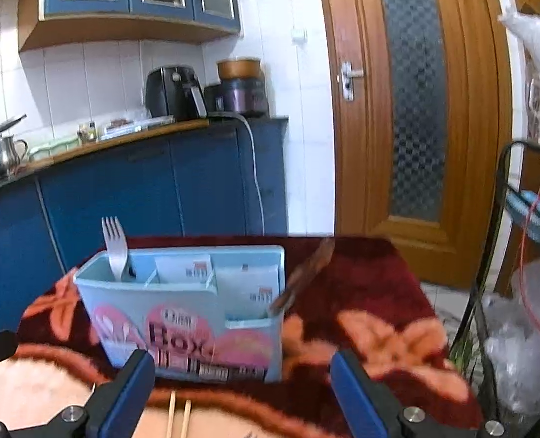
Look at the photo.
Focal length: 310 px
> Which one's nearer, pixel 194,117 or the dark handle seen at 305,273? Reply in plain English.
Looks like the dark handle seen at 305,273.
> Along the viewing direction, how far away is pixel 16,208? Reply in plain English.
About 560 millimeters.
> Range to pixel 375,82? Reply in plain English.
Roughly 1205 millimeters from the viewpoint.
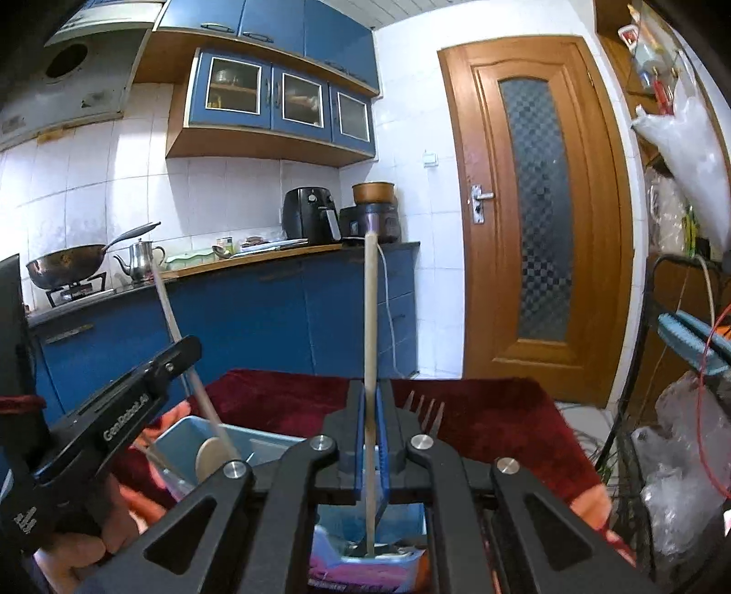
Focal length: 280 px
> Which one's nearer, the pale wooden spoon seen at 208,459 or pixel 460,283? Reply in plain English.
Looks like the pale wooden spoon seen at 208,459.
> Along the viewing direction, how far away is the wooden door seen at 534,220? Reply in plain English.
About 1022 millimeters.
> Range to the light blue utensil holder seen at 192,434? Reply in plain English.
Roughly 184 millimeters from the viewpoint.
